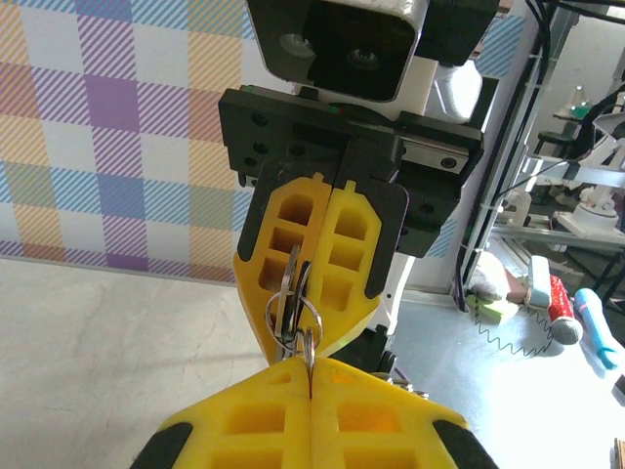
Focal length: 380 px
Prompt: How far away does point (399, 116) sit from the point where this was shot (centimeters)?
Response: 15.1

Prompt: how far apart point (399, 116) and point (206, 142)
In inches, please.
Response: 23.7

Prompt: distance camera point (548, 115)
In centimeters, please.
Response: 365.7

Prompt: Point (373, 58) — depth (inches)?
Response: 4.3

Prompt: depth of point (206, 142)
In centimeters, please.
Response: 69.7

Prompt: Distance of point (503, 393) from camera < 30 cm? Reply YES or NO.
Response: NO.

